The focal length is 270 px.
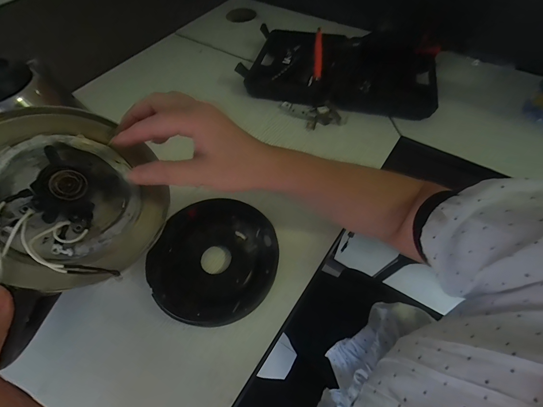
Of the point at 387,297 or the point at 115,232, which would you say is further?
the point at 387,297

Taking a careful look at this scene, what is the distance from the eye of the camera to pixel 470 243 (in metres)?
0.248

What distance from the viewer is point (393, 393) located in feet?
0.772

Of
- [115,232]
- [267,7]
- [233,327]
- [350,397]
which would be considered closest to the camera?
[115,232]

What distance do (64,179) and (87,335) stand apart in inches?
7.55

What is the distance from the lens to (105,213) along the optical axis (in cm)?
23.9

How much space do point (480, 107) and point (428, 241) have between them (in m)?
0.372

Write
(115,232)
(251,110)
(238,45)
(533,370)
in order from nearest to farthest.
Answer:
(533,370) → (115,232) → (251,110) → (238,45)

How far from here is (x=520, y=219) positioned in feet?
0.732

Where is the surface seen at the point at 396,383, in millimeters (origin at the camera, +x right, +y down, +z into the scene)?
(109, 157, 238)

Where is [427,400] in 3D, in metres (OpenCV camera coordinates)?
(0.123, 0.155, 0.215)

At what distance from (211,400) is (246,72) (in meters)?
0.506

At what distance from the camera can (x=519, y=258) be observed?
0.658ft

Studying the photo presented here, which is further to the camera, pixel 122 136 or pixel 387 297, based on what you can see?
pixel 387 297

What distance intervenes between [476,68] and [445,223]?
461 mm

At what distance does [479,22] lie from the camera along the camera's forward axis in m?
0.438

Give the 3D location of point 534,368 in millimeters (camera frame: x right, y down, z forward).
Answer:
(162, 102, 168)

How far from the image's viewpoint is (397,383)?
23.7 cm

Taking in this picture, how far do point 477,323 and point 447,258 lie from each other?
56mm

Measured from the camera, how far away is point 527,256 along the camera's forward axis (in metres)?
0.196

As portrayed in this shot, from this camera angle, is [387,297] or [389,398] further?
[387,297]

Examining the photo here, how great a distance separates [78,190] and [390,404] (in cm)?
30.9

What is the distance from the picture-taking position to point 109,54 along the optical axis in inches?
29.80
